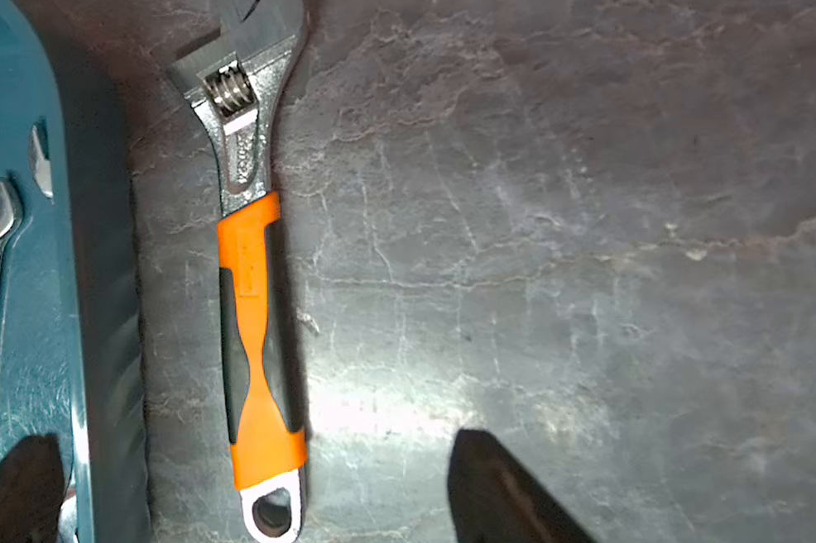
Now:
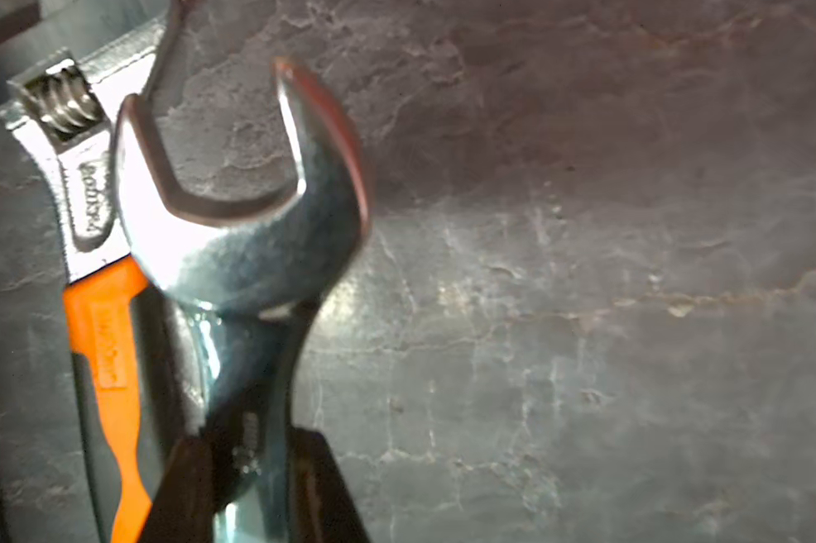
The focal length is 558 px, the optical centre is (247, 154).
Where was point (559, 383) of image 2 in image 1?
[600, 317]
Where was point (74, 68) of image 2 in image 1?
[238, 66]
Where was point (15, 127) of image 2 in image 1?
[196, 105]
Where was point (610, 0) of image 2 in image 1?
[607, 17]
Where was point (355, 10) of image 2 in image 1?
[424, 29]
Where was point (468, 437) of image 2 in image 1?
[527, 365]
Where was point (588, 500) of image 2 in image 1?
[638, 430]
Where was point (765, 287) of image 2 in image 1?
[767, 234]
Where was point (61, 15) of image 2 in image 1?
[233, 32]
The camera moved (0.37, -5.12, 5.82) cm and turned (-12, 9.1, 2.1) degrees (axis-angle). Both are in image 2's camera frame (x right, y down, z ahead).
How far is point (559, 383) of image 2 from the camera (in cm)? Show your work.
Match in image 1: (600, 317)
Lens distortion: small, but non-square pixels can throw off triangulation
Estimated depth ~ 14.8 cm
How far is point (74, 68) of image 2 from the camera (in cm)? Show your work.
Match in image 1: (238, 66)
Lens distortion: small
With the camera's turn undone = (238, 66) rotated by (12, -9.1, -2.1) degrees = (139, -60)
Shift in y = -60 - 68 = -128 px
Pixels from centre = -60 - 154 = -214 px
Depth = (focal length * move down - pixels from centre * move ahead) / shift = (558 * (-5.12) - (-214) * 5.82) / (-128) = (-2856.96 - (-1245.48)) / (-128) = -1611.48 / (-128) = 12.6 cm
